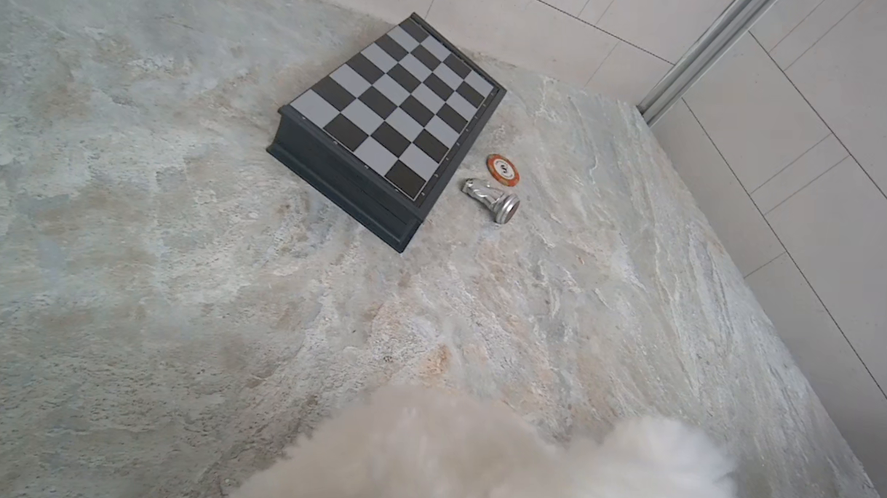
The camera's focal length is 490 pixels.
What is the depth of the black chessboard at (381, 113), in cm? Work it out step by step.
True span ≈ 12.3 cm
Opposite edges: (329, 74), (455, 169)
Span in pixels = √((455 - 329)² + (169 - 74)²) = 158 px
Distance from the camera = focal length × true span / span in pixels = 490 × 12.3 / 158 = 38.1 cm
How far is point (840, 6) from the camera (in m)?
0.652
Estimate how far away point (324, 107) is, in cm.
36.8
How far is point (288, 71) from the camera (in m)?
0.427
